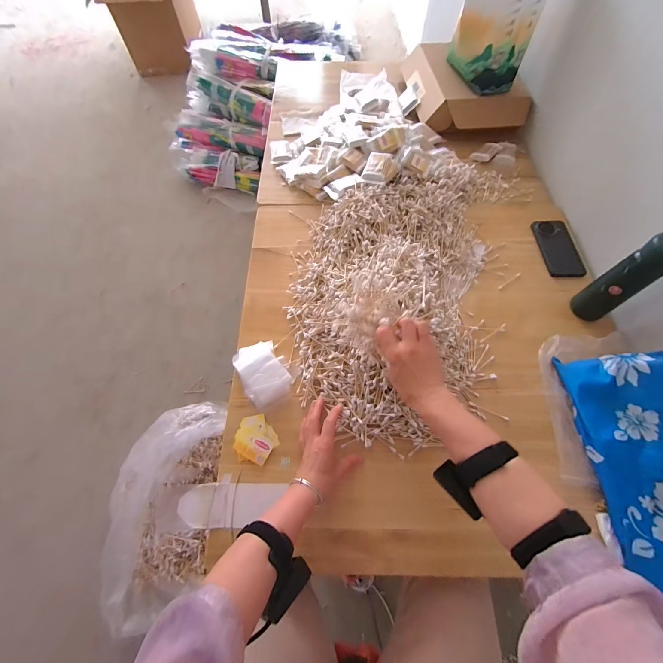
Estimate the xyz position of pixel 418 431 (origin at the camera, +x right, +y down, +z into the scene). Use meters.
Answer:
(0.145, 0.166, 0.499)

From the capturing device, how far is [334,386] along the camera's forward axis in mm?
535

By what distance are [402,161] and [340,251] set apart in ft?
0.907

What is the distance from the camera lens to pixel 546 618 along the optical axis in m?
0.246

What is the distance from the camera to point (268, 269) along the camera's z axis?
655 millimetres

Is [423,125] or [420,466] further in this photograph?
[423,125]

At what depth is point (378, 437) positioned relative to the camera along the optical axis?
501 mm

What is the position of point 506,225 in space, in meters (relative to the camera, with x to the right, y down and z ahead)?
(0.395, -0.241, 0.678)

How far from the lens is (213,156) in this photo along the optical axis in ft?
4.617

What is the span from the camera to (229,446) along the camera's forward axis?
51.1 centimetres

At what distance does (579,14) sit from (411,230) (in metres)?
0.600

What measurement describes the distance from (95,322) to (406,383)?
53.05 inches

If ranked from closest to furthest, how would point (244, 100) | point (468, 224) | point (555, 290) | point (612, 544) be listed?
point (612, 544)
point (555, 290)
point (468, 224)
point (244, 100)

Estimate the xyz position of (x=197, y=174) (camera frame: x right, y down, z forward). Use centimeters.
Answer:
(-67.4, -78.8, 150.4)

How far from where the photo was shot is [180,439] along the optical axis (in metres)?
0.794

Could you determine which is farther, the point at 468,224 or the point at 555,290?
the point at 468,224

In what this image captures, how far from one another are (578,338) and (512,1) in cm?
74.8

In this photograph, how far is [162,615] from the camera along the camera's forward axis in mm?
278

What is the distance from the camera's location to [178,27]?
6.096 ft

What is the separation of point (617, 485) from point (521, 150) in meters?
0.786

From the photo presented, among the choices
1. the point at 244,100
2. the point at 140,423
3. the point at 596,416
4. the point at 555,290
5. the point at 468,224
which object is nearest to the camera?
the point at 596,416

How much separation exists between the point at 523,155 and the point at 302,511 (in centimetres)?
95.7

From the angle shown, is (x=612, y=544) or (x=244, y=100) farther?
(x=244, y=100)
